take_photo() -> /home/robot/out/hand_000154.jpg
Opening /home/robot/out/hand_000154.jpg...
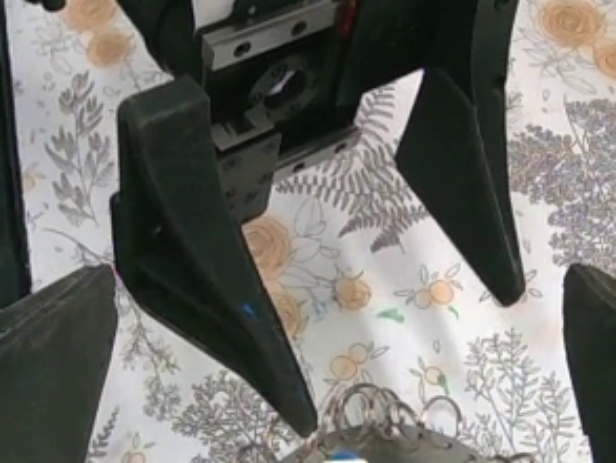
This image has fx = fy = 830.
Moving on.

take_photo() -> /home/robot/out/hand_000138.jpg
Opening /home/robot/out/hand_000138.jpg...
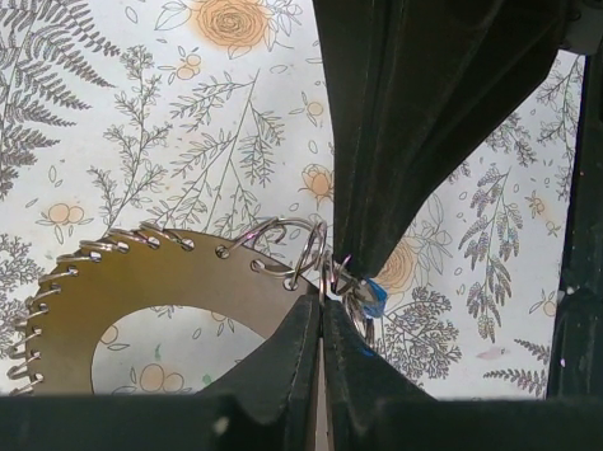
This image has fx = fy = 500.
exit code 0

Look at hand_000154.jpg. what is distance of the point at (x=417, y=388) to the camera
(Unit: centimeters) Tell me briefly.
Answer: The point at (x=417, y=388) sits about 38.4 centimeters away.
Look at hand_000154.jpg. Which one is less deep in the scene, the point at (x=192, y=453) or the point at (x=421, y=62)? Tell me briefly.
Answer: The point at (x=421, y=62), I think.
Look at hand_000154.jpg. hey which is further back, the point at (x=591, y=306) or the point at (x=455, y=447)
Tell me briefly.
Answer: The point at (x=455, y=447) is the farther one.
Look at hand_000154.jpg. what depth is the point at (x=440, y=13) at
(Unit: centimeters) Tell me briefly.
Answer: It's about 26.9 centimeters away.
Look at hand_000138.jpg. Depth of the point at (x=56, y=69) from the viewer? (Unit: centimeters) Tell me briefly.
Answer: Maybe 28.1 centimeters.
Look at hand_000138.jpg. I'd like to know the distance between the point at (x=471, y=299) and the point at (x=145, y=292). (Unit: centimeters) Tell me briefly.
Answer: They're about 18.0 centimeters apart.
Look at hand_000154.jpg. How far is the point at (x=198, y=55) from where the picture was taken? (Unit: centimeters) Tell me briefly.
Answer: That's 24.6 centimeters.
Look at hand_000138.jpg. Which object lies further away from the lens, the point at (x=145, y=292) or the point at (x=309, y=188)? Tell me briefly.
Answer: The point at (x=309, y=188) is more distant.
